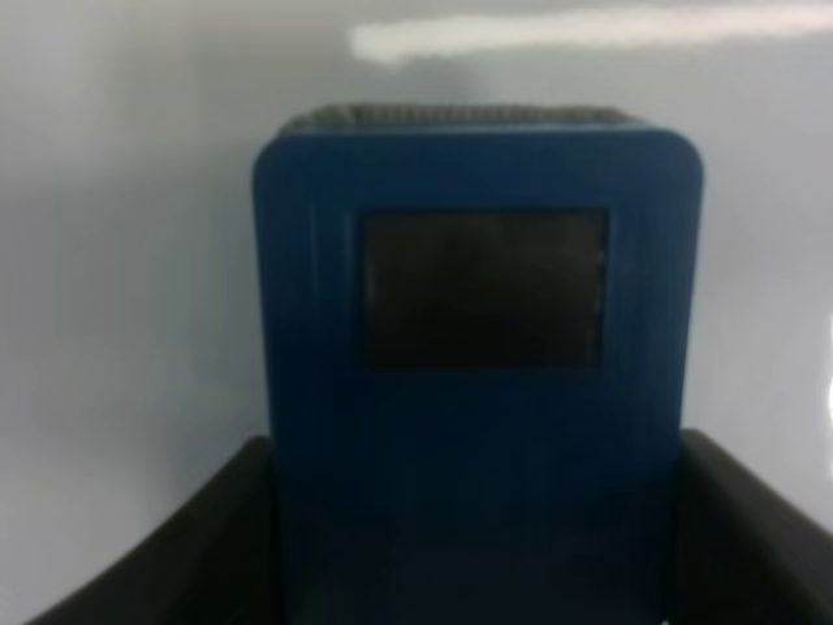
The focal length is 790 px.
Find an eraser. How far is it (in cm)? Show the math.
Pixel: (475, 287)
Opposite edges: (267, 364), (685, 364)
Apparent size = 685 - 267 = 418 px
Actual size: about 5.0 cm
Depth = focal length * actual size / apparent size = 790 * 5.0 / 418 = 9.4 cm
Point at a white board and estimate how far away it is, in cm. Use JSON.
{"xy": [132, 259], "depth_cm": 12.8}
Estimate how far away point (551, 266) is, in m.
0.09
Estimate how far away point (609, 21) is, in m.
0.12
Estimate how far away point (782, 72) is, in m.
0.13
